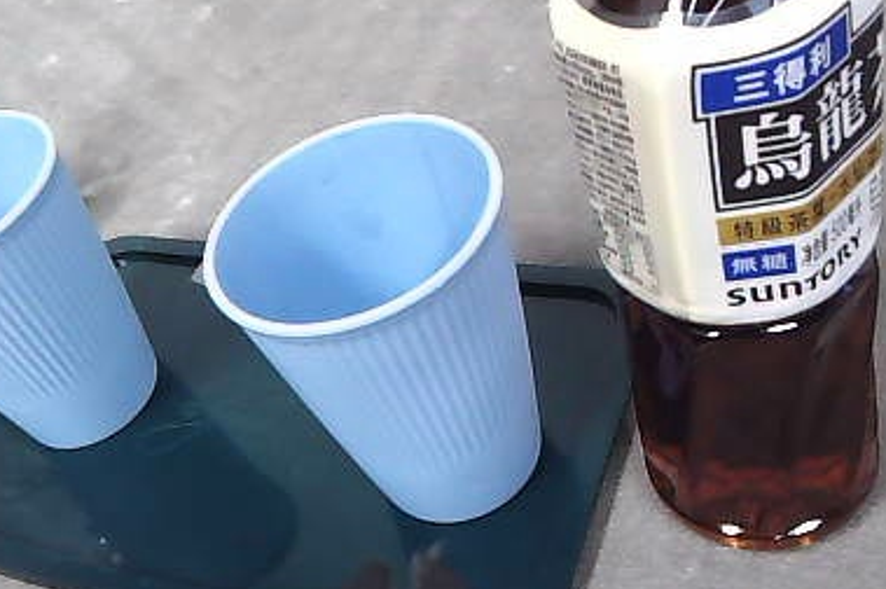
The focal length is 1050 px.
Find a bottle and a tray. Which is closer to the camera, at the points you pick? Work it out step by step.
Bottle: at (718, 3), depth ≈ 18.2 cm
Tray: at (220, 517), depth ≈ 35.7 cm
Depths: 18.2 < 35.7
Answer: bottle
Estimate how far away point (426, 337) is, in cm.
25.9
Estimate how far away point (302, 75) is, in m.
0.531
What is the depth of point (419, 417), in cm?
28.1
